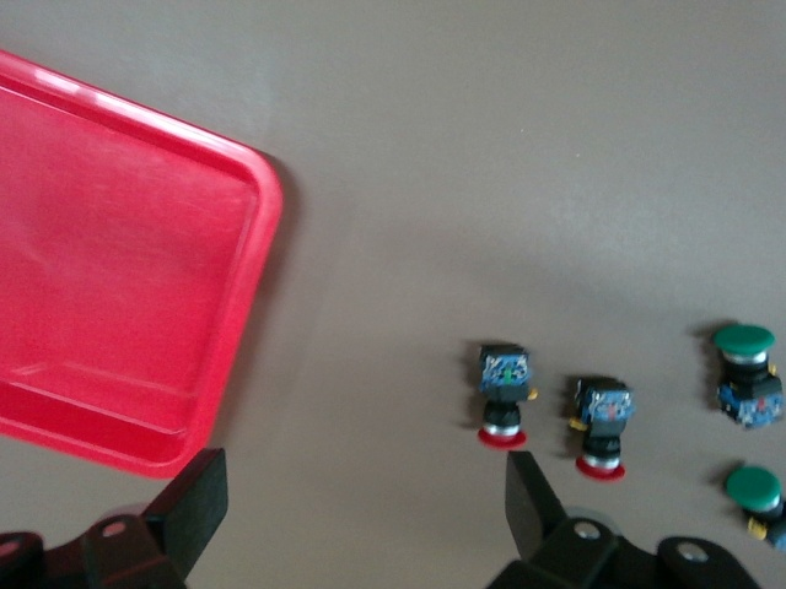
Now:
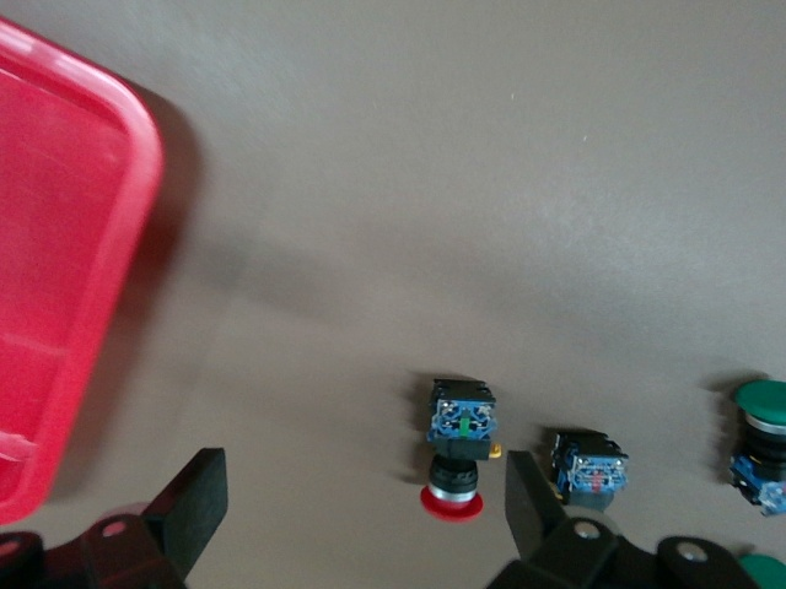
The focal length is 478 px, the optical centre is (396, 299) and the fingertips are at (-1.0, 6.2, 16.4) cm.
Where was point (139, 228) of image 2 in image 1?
[265, 253]
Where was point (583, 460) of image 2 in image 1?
[600, 396]
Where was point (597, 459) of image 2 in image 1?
[610, 394]
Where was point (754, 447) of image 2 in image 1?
[732, 377]
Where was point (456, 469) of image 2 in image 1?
[504, 409]
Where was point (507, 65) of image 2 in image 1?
[516, 109]
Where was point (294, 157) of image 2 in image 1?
[366, 189]
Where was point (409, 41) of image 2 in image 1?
[443, 99]
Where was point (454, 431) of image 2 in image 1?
[500, 381]
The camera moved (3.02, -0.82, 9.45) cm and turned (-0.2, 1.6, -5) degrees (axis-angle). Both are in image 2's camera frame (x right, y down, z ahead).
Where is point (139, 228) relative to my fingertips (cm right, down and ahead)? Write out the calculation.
Match in image 1: (265, 253)
Lens distortion: small
With the camera's turn undone = (265, 253) rotated by (0.2, -1.6, 5) degrees = (255, 239)
Shift in x = 255 − 139 = 116 px
Pixels from centre = 255 − 396 = -141 px
Depth = (focal length × move right − pixels from centre × move ahead) ÷ shift = (478 × 3.02 − (-141) × 9.45) ÷ 116 = (1443.56 − (-1332.45)) ÷ 116 = 2776.01 ÷ 116 = 23.9 cm
Right of the camera ≈ -13.0 cm
Down from the camera ≈ -3.6 cm
From the fingertips = (right, down, depth) − fingertips = (-13.0, -3.6, 23.9) − (-1.0, 6.2, 16.4) = (-12.0, -9.8, 7.5) cm
Is that point where the fingertips would close? no
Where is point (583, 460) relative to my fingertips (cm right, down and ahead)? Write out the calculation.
Match in image 1: (600, 396)
Lens distortion: small
With the camera's turn undone = (600, 396) rotated by (0.2, -1.6, 5) degrees = (575, 410)
Shift in y = 410 − 460 = -50 px
Pixels from centre = 410 − 299 = 111 px
Depth = (focal length × move down − pixels from centre × move ahead) ÷ shift = (478 × (-0.82) − 111 × 9.45) ÷ (-50) = (-391.96 − 1048.95) ÷ (-50) = -1440.91 ÷ (-50) = 28.8 cm
Right of the camera ≈ 11.4 cm
Down from the camera ≈ 9.8 cm
From the fingertips = (right, down, depth) − fingertips = (11.4, 9.8, 28.8) − (-1.0, 6.2, 16.4) = (12.4, 3.6, 12.4) cm
Is that point where the fingertips would close? no
